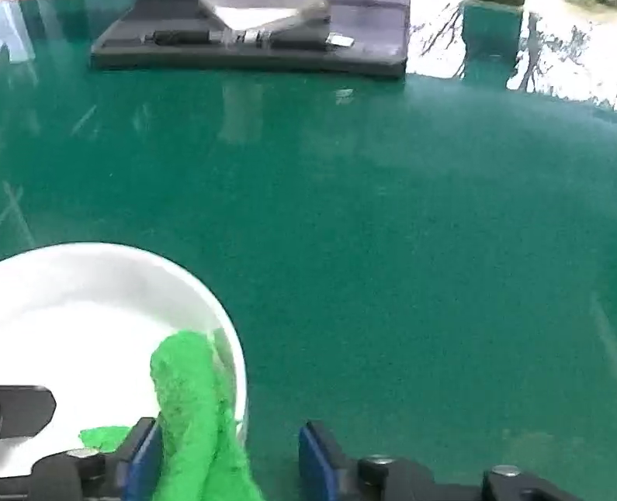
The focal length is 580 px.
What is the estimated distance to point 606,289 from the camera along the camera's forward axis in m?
0.233

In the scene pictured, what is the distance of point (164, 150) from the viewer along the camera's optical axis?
1.020 ft

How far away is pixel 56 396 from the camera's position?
172 millimetres

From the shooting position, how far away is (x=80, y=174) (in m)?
0.300

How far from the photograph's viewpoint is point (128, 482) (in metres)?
0.090

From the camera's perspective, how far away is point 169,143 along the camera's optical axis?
0.315m

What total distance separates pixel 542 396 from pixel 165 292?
139 mm

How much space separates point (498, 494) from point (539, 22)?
0.457 metres

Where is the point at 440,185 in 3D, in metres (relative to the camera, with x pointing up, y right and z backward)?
(0.033, 0.066, -0.283)

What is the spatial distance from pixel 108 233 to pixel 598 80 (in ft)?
1.129

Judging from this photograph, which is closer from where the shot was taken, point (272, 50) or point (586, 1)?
point (272, 50)

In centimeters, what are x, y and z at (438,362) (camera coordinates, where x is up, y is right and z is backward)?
(-4.1, 4.9, -21.0)

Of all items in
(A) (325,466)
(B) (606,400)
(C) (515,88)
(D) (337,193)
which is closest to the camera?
(A) (325,466)

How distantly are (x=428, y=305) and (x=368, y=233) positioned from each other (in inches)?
1.85

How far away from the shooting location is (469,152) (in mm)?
303

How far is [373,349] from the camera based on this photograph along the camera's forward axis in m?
0.215

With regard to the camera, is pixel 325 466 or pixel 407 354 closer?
pixel 325 466

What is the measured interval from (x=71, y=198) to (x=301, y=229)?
12.4 cm

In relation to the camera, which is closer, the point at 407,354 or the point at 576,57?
the point at 407,354

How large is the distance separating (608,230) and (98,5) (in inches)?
18.59

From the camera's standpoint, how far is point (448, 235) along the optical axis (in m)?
0.258

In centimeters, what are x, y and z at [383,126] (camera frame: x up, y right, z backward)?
(7.0, 4.3, -32.1)

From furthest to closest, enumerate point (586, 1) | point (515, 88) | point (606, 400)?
point (586, 1) → point (515, 88) → point (606, 400)
